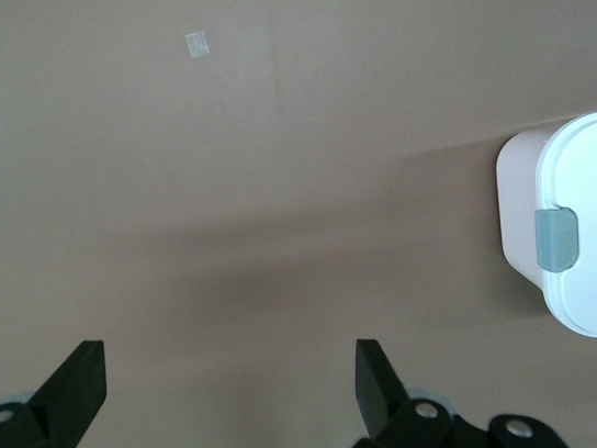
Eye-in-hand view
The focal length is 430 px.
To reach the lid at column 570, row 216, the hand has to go right.
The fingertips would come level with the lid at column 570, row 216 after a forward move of 0.260 meters.
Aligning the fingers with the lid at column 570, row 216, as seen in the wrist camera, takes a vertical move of 0.012 meters up.
